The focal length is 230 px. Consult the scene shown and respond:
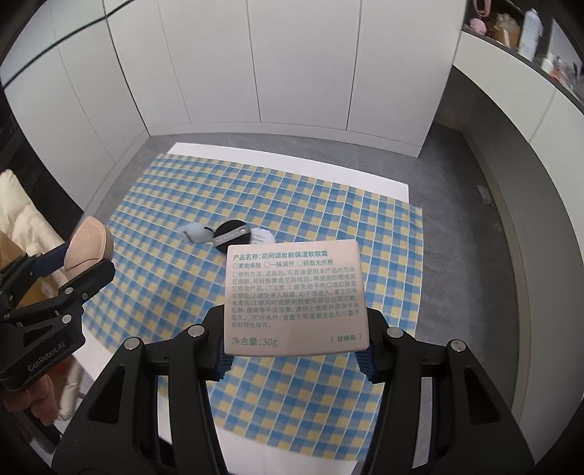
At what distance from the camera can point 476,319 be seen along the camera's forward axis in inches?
25.00

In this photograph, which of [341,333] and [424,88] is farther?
[424,88]

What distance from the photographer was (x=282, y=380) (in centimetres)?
23.0

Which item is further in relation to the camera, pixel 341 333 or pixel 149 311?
pixel 149 311

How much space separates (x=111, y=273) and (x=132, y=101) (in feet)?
5.15

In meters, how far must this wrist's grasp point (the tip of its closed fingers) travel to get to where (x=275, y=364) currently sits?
0.17

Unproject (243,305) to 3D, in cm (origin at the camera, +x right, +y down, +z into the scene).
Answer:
(-1.7, 2.6, 7.4)

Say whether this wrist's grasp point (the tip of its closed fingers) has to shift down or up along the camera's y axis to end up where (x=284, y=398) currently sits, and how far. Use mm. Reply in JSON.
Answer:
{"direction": "down", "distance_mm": 169}

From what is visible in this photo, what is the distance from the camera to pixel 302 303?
73mm

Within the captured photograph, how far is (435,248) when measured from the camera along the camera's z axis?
32.08 inches

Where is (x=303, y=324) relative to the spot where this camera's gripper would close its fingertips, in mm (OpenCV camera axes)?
(2, -5, -59)

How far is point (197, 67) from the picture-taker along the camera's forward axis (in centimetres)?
85.8

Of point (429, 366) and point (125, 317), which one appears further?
point (125, 317)

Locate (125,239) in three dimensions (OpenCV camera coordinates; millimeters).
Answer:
(-315, 19, 337)

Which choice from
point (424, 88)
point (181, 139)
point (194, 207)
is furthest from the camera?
point (181, 139)

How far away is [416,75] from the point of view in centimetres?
71.1

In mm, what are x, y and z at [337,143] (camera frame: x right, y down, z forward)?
(245, -473, 1154)

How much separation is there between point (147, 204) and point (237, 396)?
1.236 feet

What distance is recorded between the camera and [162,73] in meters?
0.88

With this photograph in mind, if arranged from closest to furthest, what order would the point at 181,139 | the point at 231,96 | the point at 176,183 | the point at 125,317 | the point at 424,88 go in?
the point at 125,317 < the point at 176,183 < the point at 424,88 < the point at 231,96 < the point at 181,139

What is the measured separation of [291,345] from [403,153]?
1.30 m

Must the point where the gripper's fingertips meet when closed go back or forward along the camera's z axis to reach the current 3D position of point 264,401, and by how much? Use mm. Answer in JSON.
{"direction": "forward", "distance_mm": 86}

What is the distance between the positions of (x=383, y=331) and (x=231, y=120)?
4.341 ft

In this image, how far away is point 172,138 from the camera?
1.26m

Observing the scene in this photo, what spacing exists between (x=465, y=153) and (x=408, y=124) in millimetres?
649

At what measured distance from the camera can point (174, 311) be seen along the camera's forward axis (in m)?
0.28

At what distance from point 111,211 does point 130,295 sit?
1.05 metres
